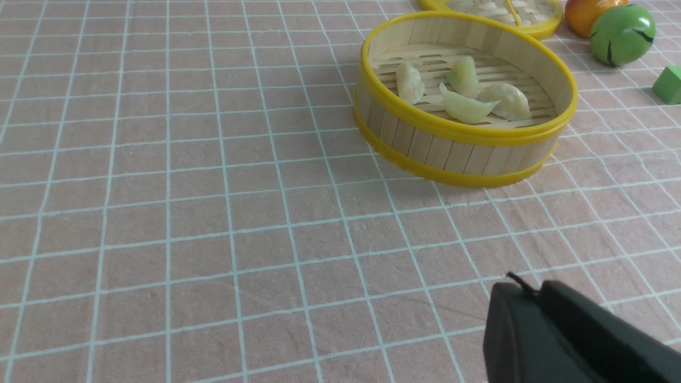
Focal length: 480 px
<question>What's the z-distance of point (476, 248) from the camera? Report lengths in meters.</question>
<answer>roughly 0.434 m</answer>
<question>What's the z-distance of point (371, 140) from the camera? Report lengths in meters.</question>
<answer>roughly 0.499 m</answer>
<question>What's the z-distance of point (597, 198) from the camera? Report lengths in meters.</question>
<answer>roughly 0.504 m</answer>
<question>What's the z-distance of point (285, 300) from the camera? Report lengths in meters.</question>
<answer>roughly 0.372 m</answer>
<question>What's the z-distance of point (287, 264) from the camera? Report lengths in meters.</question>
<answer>roughly 0.395 m</answer>
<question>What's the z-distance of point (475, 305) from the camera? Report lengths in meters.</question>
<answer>roughly 0.392 m</answer>
